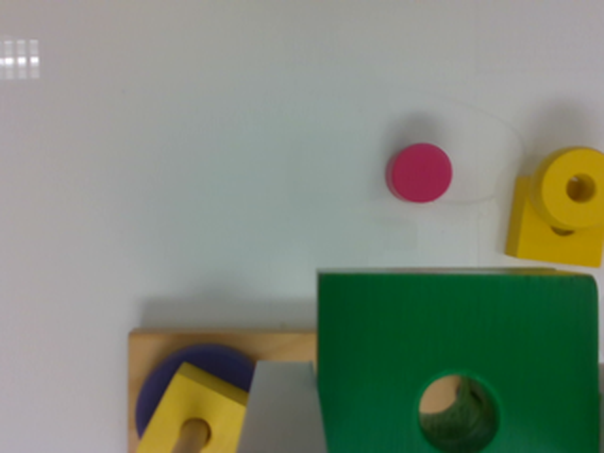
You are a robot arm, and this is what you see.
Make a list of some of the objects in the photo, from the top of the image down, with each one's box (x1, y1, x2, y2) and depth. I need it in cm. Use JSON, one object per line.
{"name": "pink cylinder", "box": [387, 143, 453, 204], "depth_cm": 33.2}
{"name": "yellow ring", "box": [530, 147, 604, 230], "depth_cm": 33.9}
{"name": "yellow square block", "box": [506, 177, 604, 268], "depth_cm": 34.1}
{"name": "wooden peg board", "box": [128, 330, 317, 453], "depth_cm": 34.3}
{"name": "blue disc", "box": [136, 344, 255, 438], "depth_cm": 32.6}
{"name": "yellow square block", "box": [138, 362, 247, 453], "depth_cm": 30.6}

